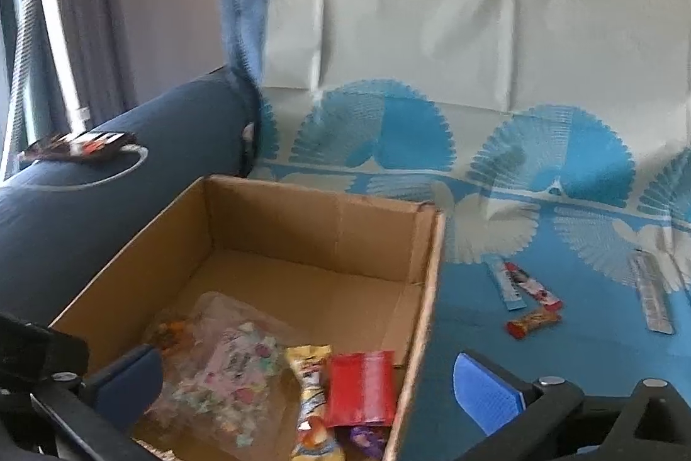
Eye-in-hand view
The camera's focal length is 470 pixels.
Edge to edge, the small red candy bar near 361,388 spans 5 centimetres.
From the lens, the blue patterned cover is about 62 centimetres away.
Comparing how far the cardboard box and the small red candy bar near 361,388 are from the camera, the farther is the cardboard box.
